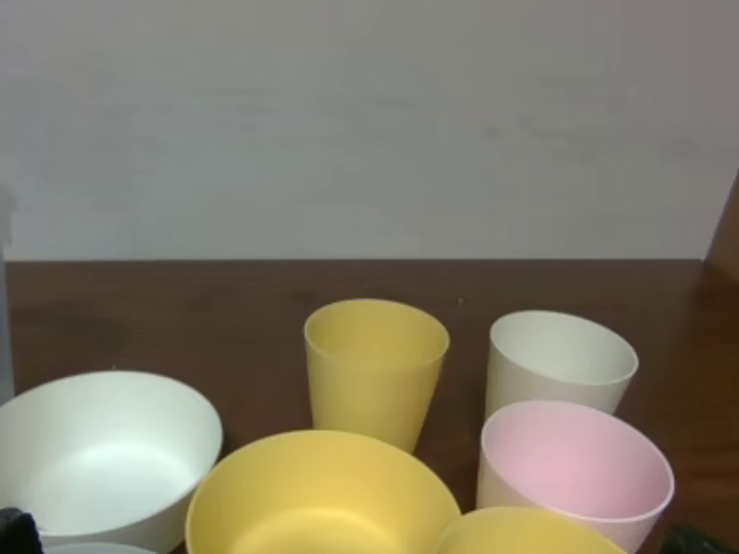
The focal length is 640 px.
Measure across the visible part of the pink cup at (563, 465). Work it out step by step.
Physical span: about 7.8 cm
Opposite edges: (482, 441), (672, 499)
Span in the image = sqrt((672 - 482)^2 + (499 - 441)^2) = 199 px
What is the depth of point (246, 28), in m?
0.525
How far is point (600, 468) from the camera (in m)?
0.297
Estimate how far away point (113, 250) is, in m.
0.598
